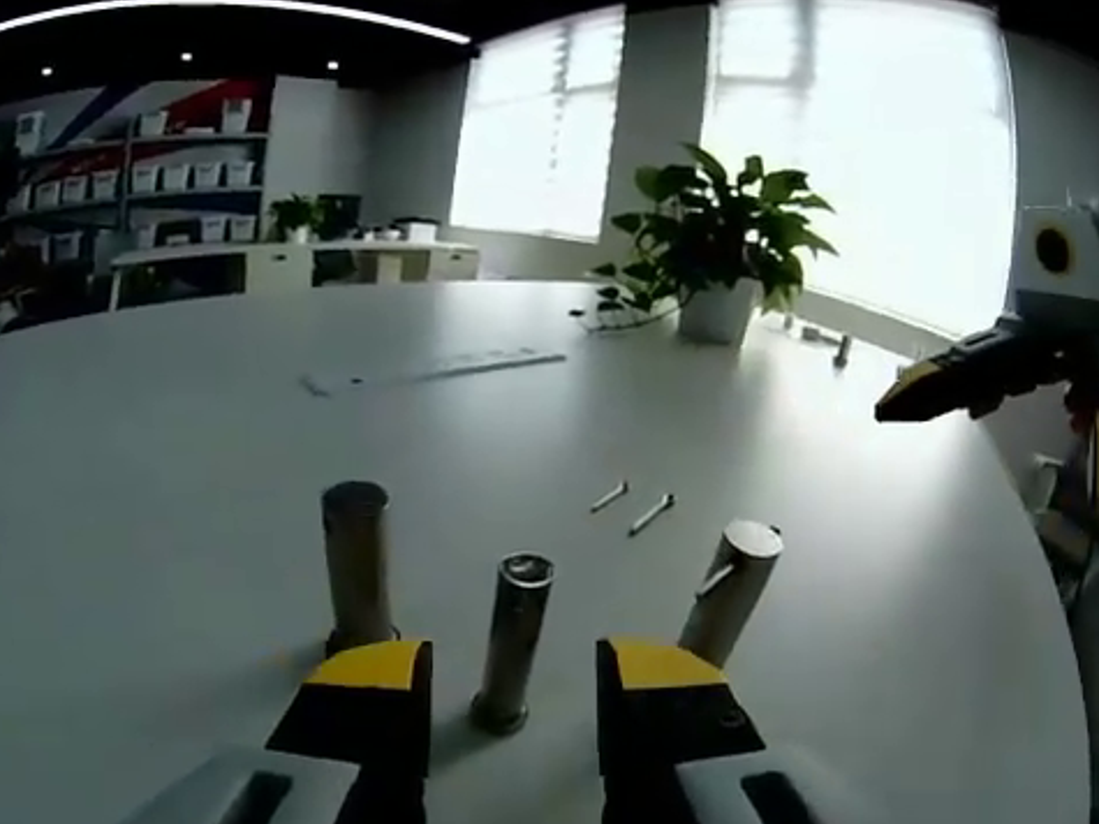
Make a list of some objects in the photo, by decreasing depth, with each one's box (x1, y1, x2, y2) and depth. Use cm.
1. white storage bin: [227, 160, 255, 190]; 395.6 cm
2. white storage bin: [192, 160, 222, 190]; 369.9 cm
3. white storage bin: [222, 100, 252, 134]; 363.3 cm
4. white storage bin: [132, 164, 160, 194]; 326.4 cm
5. green potted plant: [271, 194, 322, 243]; 281.8 cm
6. green potted plant: [595, 146, 835, 345]; 73.6 cm
7. metal cylinder: [322, 481, 398, 653]; 12.5 cm
8. metal cylinder: [680, 521, 782, 669]; 12.4 cm
9. metal cylinder: [470, 553, 555, 734]; 11.1 cm

